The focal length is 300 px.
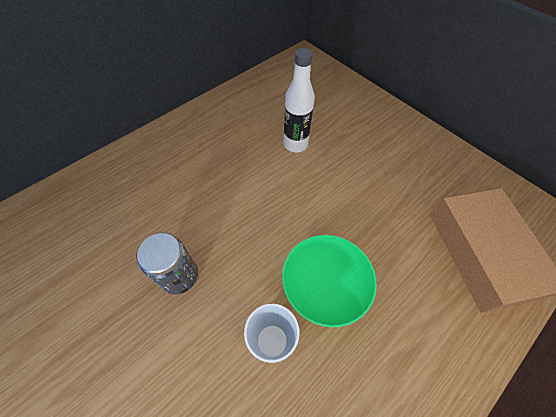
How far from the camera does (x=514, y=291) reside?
1.632 feet

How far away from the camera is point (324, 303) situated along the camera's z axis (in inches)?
21.40

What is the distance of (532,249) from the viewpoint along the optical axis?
1.755ft

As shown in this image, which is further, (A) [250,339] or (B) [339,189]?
(B) [339,189]

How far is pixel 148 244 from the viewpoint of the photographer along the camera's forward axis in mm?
472

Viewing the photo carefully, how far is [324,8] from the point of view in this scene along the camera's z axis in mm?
869

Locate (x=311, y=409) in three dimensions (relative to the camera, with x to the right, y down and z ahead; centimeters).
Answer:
(5.1, 30.8, 46.7)

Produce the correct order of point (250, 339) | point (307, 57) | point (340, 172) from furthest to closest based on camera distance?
point (340, 172) > point (307, 57) > point (250, 339)

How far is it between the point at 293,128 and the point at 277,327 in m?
0.405

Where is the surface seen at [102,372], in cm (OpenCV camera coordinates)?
(-28.1, 26.3, 48.9)

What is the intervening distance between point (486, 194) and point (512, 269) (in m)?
0.153

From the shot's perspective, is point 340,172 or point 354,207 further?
point 340,172

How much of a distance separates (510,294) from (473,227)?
0.125 meters

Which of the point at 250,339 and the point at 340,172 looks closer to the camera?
the point at 250,339

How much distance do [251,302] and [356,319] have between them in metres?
0.184

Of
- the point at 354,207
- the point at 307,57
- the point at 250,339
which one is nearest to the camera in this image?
the point at 250,339

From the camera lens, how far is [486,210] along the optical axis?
0.574m

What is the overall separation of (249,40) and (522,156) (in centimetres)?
72.6

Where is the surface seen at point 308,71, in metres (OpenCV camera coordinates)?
(0.057, -0.253, 0.562)

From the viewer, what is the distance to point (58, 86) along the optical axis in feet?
1.897

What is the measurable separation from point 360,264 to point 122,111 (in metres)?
0.619

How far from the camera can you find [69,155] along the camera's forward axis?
685mm

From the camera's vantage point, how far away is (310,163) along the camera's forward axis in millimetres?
708
